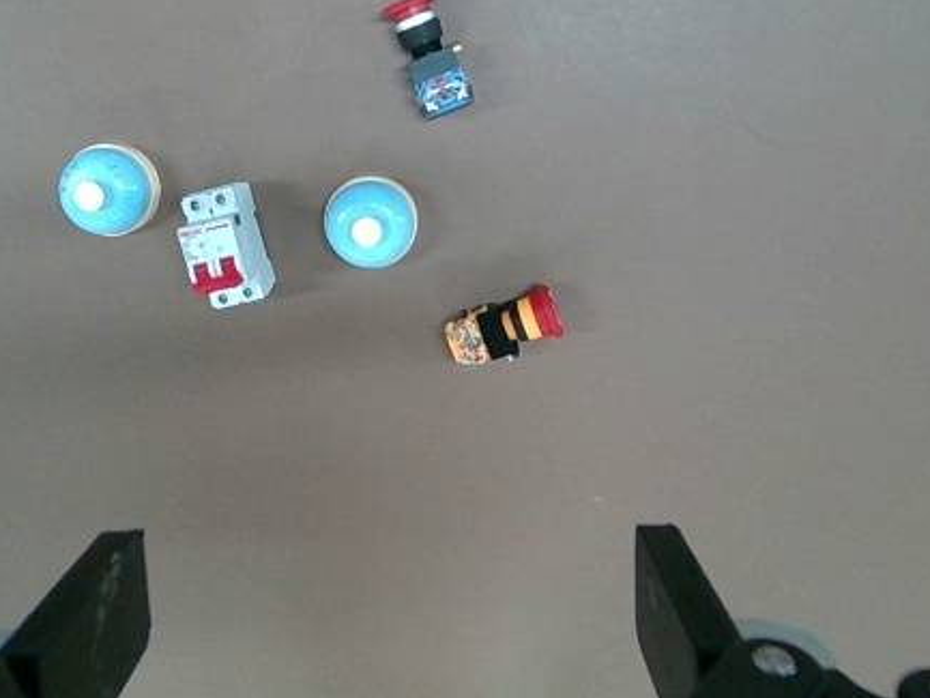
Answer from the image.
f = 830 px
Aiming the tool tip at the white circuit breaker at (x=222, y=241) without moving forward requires 12.6 cm left and 1.7 cm up.
